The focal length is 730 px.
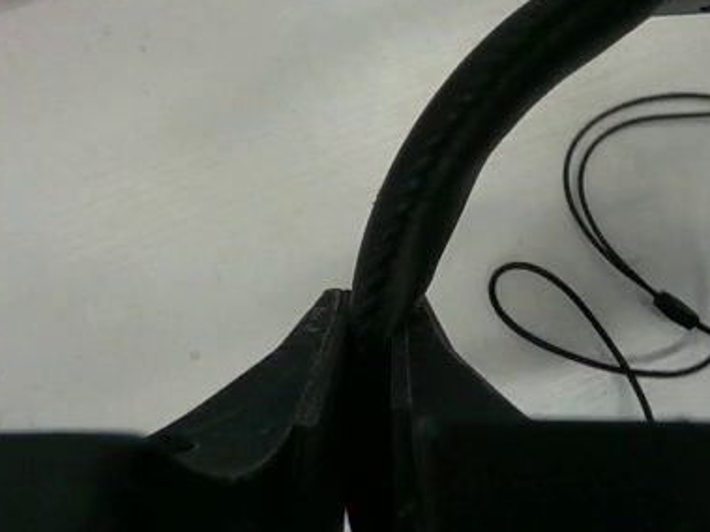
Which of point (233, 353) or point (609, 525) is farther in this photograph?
point (233, 353)

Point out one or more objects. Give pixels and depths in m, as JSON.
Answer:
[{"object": "thin black headband", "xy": [501, 68], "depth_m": 0.106}]

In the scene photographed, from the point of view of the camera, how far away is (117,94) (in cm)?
34.1

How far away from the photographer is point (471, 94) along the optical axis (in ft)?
0.352

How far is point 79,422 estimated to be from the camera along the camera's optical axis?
0.348 metres

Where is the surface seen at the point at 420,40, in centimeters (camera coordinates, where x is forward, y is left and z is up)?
(33.6, -3.1, 10.6)

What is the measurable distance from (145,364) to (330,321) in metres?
0.242

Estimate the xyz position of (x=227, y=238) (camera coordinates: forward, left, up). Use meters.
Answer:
(0.342, 0.058, 0.013)

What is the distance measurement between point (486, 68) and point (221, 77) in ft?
0.830

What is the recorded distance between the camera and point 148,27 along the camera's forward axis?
1.114 ft

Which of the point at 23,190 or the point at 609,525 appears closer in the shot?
the point at 609,525

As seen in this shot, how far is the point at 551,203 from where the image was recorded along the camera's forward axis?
33.7 cm

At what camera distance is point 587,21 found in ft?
0.343

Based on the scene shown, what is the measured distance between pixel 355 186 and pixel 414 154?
0.229 meters

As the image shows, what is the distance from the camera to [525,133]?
336 millimetres

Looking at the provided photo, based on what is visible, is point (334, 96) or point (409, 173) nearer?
point (409, 173)

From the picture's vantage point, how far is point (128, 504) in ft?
0.128

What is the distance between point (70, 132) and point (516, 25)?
283 millimetres
